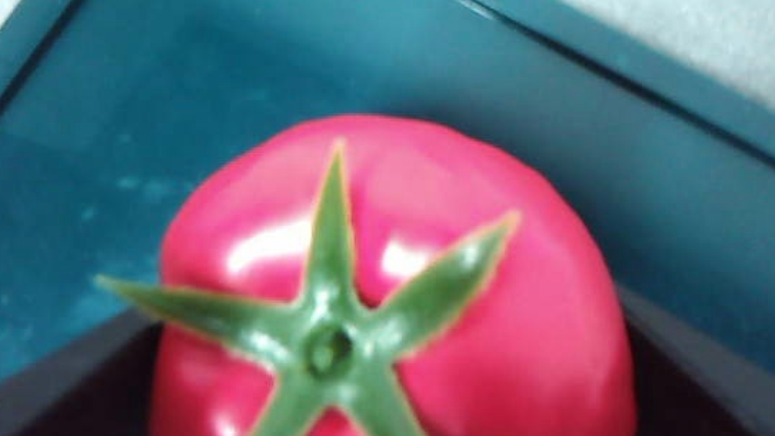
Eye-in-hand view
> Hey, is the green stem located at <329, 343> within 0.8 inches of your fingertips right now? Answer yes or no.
no
